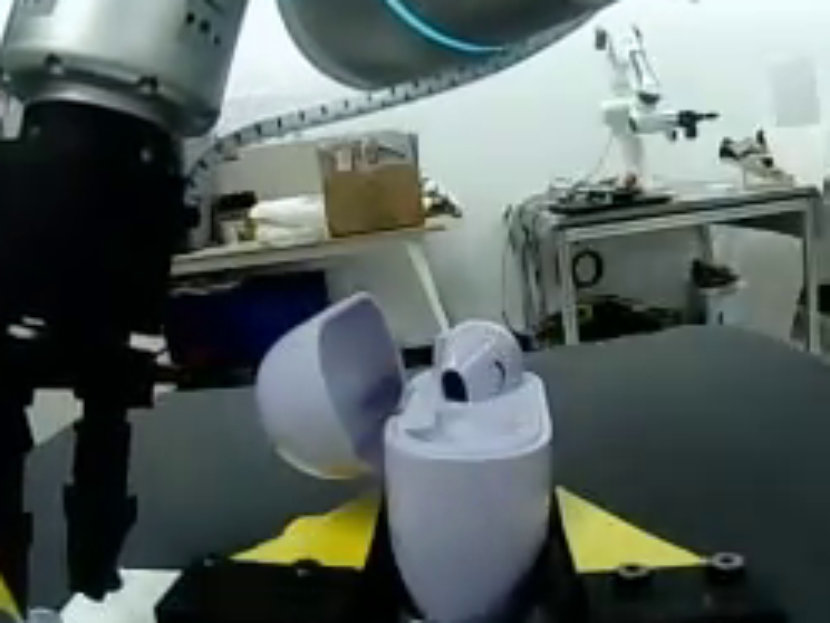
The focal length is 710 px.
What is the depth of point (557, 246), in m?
2.313
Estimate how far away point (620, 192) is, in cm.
251.5
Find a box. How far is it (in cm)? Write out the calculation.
Position in the image: (369, 172)
Opposite edges: (322, 189), (418, 177)
Size in pixels = √((418 − 322)² + (189 − 177)²) = 97 px
True size ≈ 34.3 cm
Distance from the camera = focal length × true size / size in pixels = 710 × 34.3 / 97 = 251.1 cm
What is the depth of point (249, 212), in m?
2.734
